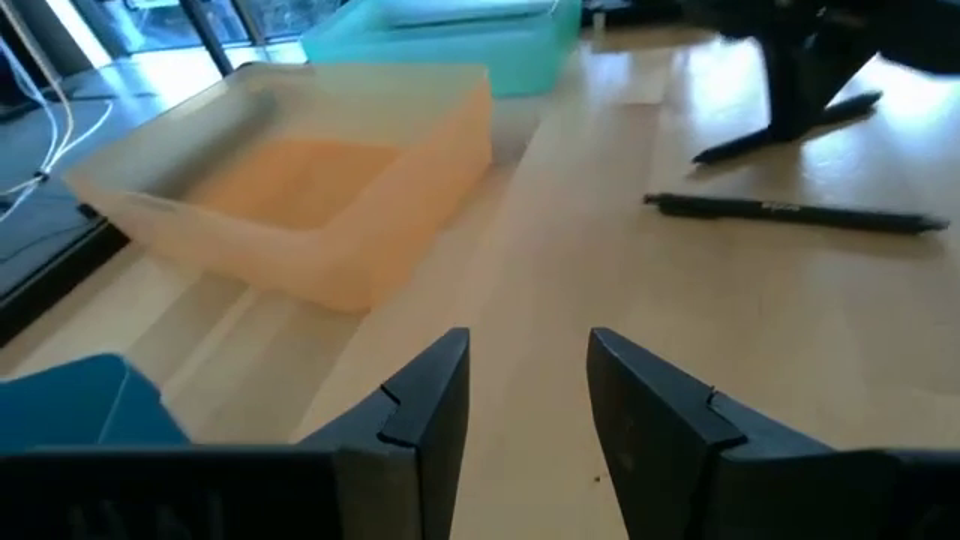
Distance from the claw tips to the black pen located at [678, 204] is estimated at 216 mm.
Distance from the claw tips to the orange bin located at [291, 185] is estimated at 349 mm.
